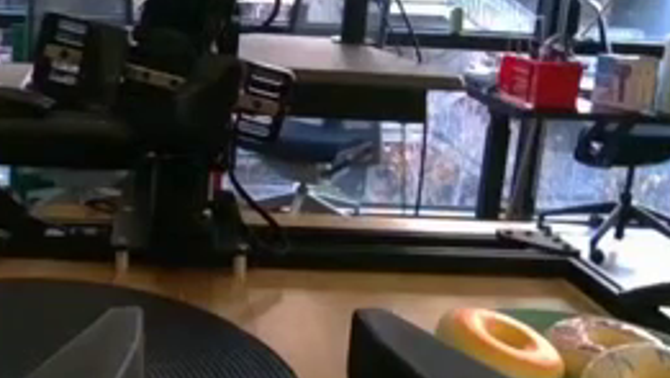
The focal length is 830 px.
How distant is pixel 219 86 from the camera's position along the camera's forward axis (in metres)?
0.563

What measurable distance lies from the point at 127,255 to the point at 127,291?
0.217 ft

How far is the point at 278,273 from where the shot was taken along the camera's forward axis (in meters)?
0.763

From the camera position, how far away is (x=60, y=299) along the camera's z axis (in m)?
0.639

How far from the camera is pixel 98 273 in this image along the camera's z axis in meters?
0.710

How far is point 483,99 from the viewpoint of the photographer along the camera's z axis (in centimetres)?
266.2

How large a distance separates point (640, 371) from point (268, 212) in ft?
1.451

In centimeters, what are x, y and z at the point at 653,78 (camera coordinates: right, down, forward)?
(85.3, -30.2, 248.7)

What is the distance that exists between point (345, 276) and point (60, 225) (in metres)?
0.271

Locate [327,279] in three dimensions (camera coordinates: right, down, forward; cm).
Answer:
(-1.0, 8.1, 76.3)

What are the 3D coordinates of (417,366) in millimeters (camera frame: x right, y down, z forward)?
(8, 18, 88)

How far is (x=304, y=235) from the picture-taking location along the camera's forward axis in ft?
2.758

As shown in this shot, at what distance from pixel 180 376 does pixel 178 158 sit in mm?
254

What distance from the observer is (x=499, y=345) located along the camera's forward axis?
0.550 m

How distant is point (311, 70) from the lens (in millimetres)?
1091

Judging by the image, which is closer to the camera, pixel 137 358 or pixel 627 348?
pixel 137 358

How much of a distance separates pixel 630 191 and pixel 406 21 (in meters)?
1.186

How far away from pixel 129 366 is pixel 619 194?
3855 millimetres

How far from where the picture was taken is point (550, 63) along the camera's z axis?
8.175 feet
